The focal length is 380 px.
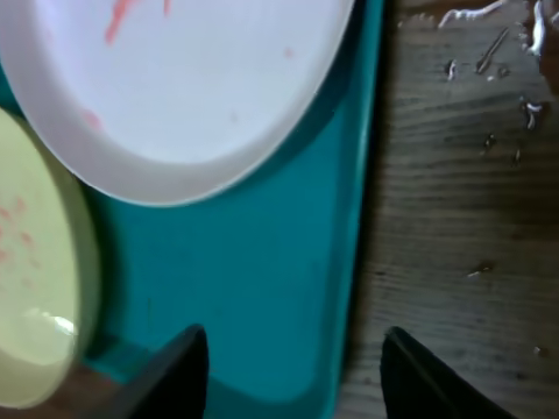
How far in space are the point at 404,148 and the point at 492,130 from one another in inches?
1.05

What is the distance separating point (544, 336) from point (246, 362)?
0.122 m

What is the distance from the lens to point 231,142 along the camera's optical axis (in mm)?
155

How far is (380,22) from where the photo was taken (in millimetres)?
119

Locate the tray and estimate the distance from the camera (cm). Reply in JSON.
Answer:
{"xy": [262, 268], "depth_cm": 16.3}

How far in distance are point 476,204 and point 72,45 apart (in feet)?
0.629

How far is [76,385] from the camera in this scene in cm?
26.4

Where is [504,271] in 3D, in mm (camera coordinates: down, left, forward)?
(20, -73, 119)

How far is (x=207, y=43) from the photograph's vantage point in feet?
0.494

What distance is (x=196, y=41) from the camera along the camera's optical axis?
6.03 inches

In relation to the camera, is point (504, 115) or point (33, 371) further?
point (33, 371)

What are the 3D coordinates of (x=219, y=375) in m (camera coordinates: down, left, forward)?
(0.083, 0.030, 0.190)

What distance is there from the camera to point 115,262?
211 millimetres

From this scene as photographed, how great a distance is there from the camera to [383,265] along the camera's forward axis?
13.9 centimetres

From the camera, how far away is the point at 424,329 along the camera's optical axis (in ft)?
0.446

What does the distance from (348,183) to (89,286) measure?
0.145 metres

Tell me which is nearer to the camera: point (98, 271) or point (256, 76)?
point (256, 76)
